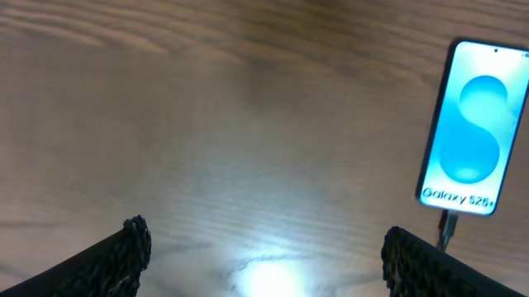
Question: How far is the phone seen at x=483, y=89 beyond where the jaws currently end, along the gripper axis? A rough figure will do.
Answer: Roughly 7 inches ahead of the tips.

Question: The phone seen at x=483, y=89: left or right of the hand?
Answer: Right.

